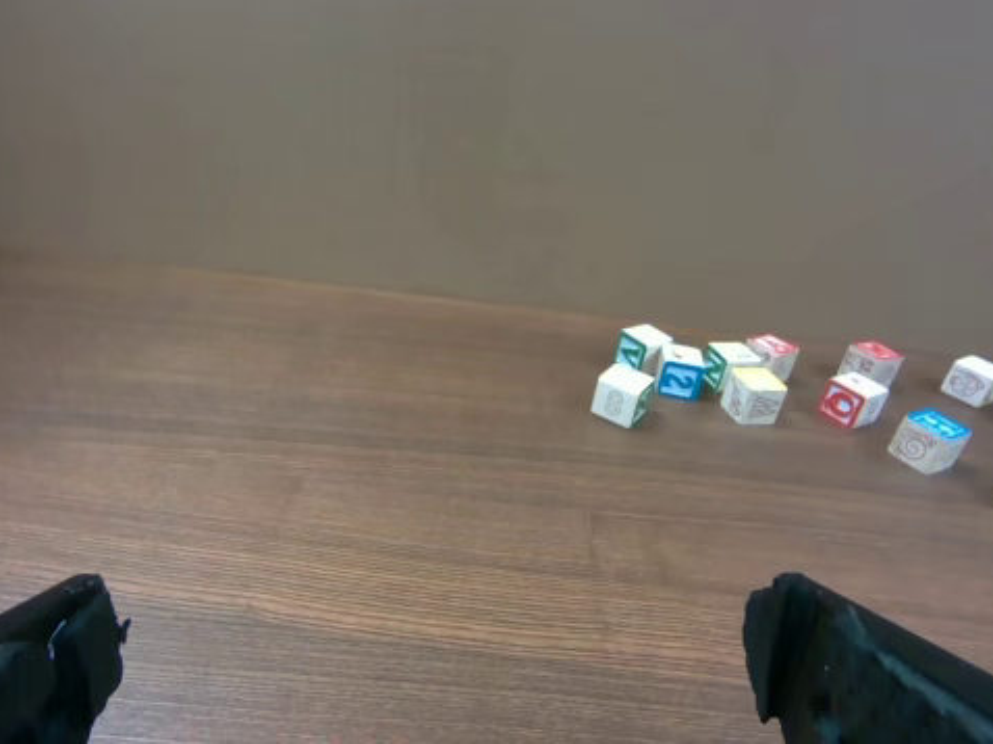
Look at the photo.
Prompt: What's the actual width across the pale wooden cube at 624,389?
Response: About 3.6 centimetres.

